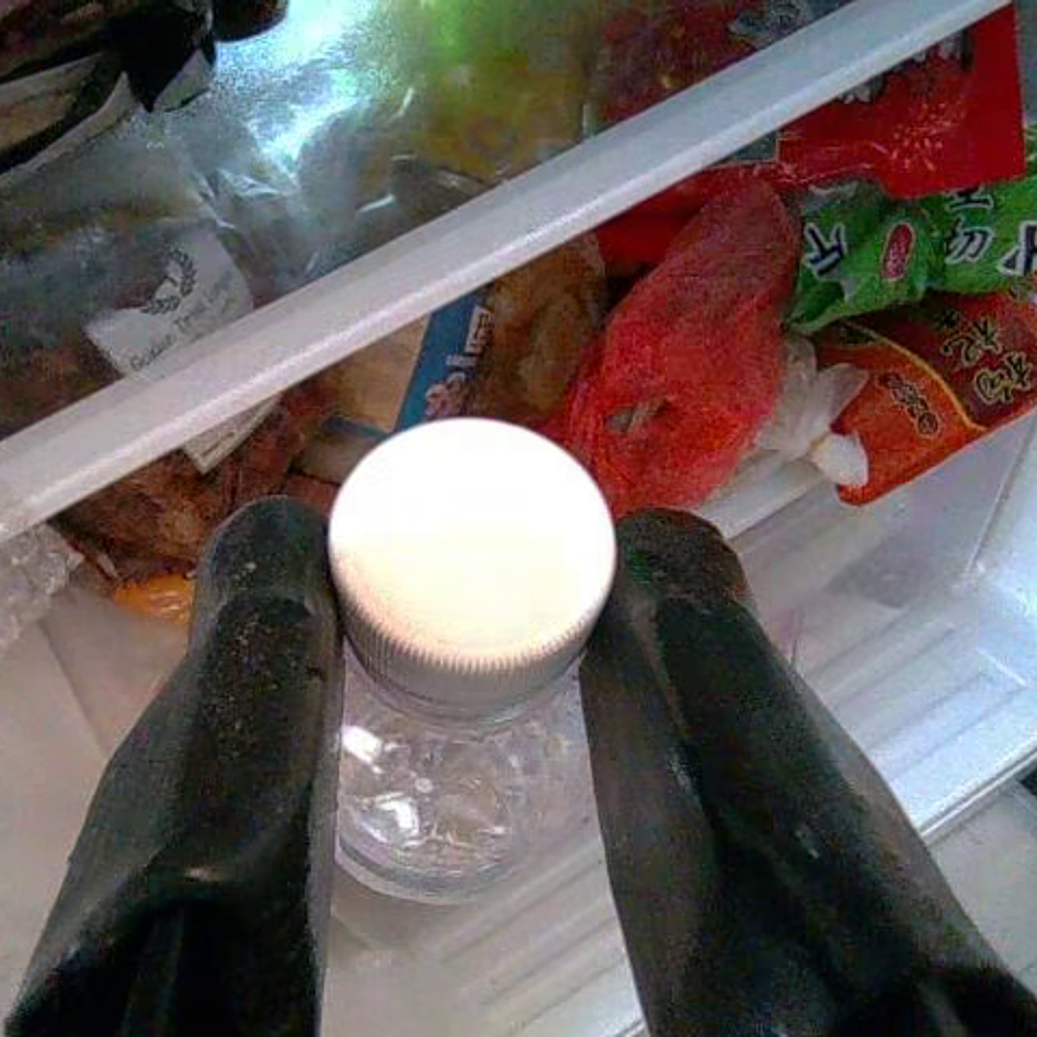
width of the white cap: 2.8 cm
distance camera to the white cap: 8.7 cm
